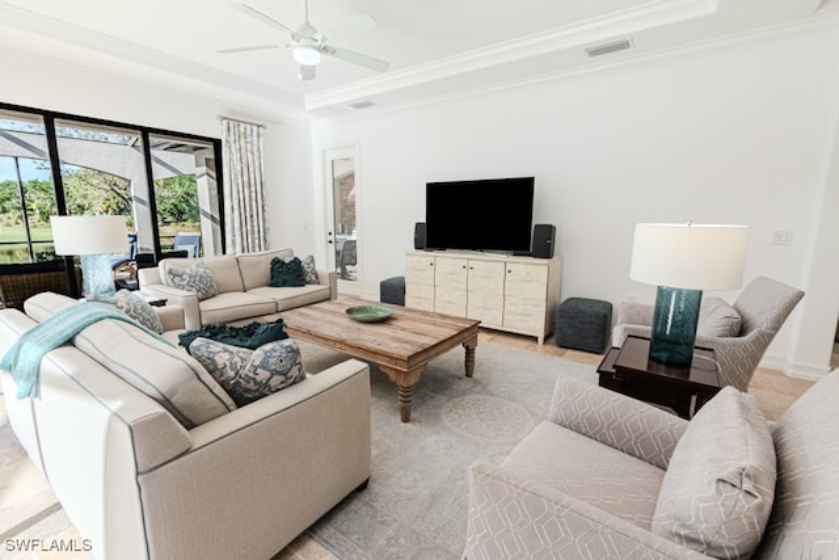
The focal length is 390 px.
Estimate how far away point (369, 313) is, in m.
3.092
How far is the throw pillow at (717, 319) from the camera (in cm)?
225.4
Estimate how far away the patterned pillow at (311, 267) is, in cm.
444.1
